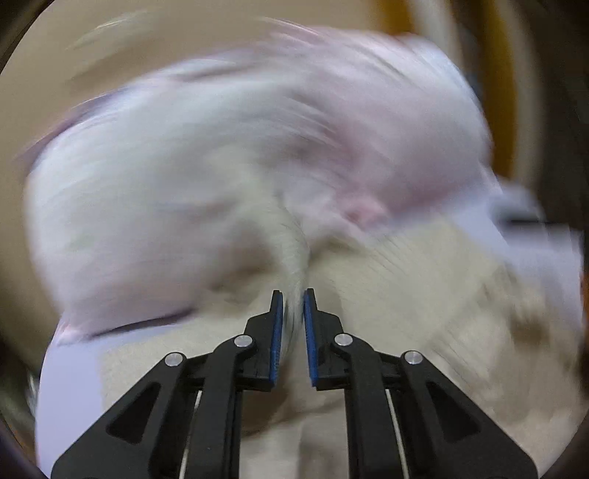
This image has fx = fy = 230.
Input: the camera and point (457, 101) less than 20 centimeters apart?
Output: No
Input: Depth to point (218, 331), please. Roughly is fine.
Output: Roughly 22 centimeters.
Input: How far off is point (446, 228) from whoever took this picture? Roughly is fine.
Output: The depth is 29 centimeters.
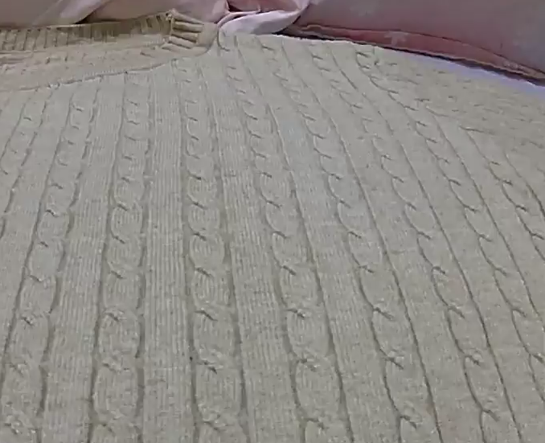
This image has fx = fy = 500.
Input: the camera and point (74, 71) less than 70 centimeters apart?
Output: Yes
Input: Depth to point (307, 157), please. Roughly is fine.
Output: Roughly 21 centimeters.
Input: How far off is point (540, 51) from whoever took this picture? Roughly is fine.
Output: The depth is 38 centimeters.
